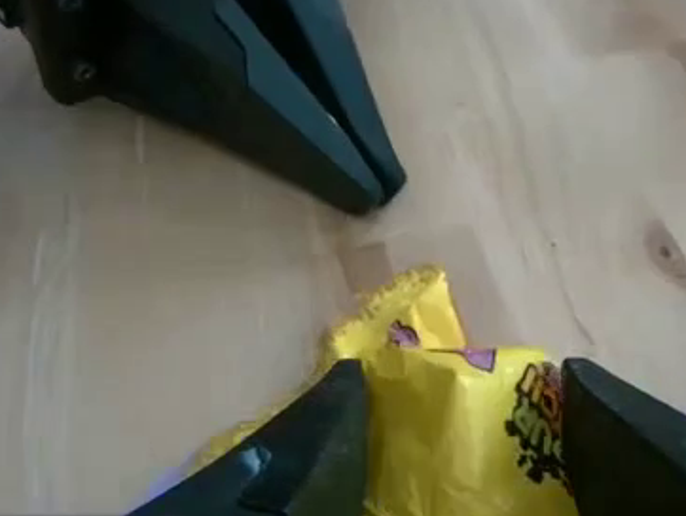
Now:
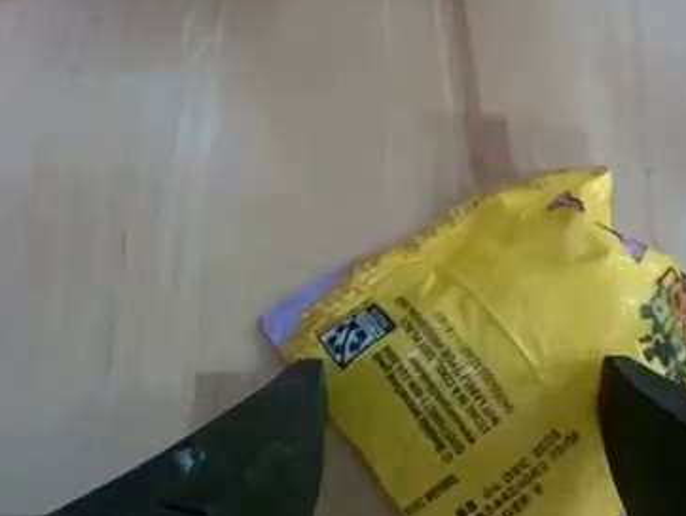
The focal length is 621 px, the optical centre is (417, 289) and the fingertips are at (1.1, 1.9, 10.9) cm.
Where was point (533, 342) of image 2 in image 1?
[407, 515]
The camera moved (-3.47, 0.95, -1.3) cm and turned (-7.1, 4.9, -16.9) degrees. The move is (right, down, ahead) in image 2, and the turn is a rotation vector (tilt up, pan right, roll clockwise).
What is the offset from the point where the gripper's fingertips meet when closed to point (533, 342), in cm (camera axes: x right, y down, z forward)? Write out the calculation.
Match in image 1: (407, 515)
Lens distortion: small
With the camera's turn undone = (407, 515) rotated by (7.1, -4.9, 16.9) degrees = (303, 414)
Parallax in x = 303 - 533 = -230 px
Pixels from centre = 303 - 417 = -114 px
Depth = (focal length * move right - pixels from centre * move ahead) / parallax = (621 * (-3.47) - (-114) * (-1.3)) / (-230) = (-2154.87 - 148.2) / (-230) = -2303.07 / (-230) = 10.0 cm
Right of the camera = (x - centre x) * depth / focal length = (533 - 417) * 10.0 / 621 = 1.9 cm
Down from the camera = (y - centre y) * depth / focal length = (342 - 289) * 10.0 / 621 = 0.9 cm
From the fingertips = (right, down, depth) - fingertips = (1.9, 0.9, 10.0) - (1.1, 1.9, 10.9) = (0.8, -1.0, -0.9) cm
Between the fingers? maybe
